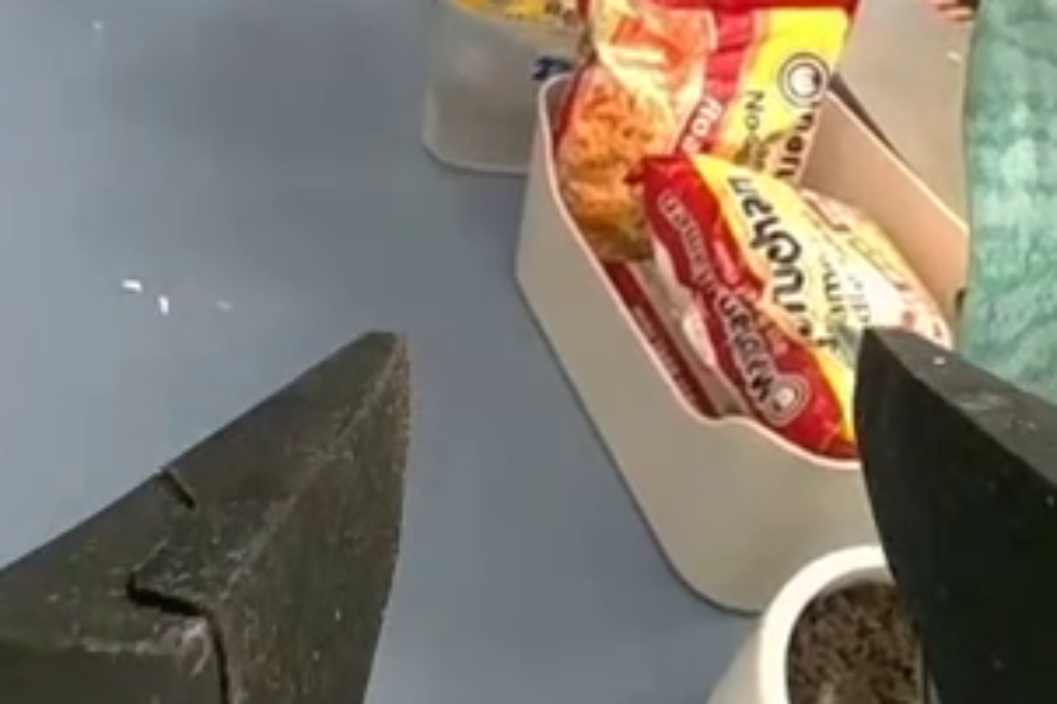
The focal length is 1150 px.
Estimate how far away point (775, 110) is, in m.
0.422
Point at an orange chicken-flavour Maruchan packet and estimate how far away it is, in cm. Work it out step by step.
Position in the image: (712, 50)
Endpoints: (567, 95), (808, 140)
Span in pixels = sqrt((808 - 567)^2 + (140 - 95)^2) = 245 px
Real span: about 9.4 cm
Depth = focal length * real span / span in pixels = 1150 * 9.4 / 245 = 44.1 cm
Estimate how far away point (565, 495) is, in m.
0.377
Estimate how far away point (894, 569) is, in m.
0.099
